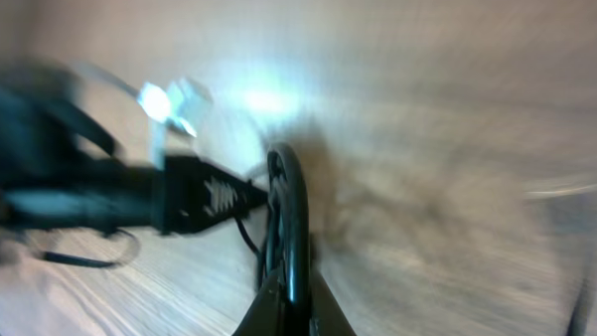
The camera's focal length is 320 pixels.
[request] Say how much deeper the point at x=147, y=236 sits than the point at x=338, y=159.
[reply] The difference in camera distance, the point at x=147, y=236 minus the point at x=338, y=159, is 13.2 cm.
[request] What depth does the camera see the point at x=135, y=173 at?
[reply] The camera sees the point at x=135, y=173 at a depth of 25.7 cm.
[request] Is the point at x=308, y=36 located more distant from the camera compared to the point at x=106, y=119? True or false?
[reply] False.
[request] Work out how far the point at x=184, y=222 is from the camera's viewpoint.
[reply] The camera depth at the point at x=184, y=222 is 25.9 cm.
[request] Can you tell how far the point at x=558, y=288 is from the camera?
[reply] The point at x=558, y=288 has a depth from the camera of 23.5 cm.
